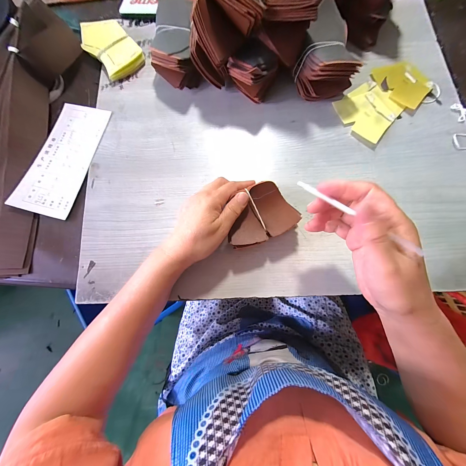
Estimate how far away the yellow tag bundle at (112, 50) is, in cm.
40.6
